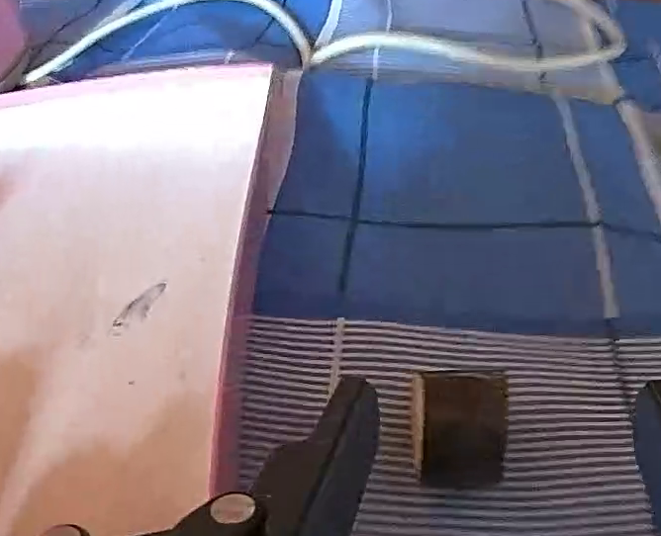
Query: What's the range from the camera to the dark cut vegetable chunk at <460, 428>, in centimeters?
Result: 14.5 centimeters
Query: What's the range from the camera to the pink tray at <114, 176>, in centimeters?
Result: 25.7 centimeters
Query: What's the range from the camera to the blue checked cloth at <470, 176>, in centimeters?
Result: 24.8 centimeters
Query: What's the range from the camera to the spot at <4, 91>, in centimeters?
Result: 32.4 centimeters
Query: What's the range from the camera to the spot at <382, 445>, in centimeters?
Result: 16.9 centimeters
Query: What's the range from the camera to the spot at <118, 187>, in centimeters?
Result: 25.2 centimeters
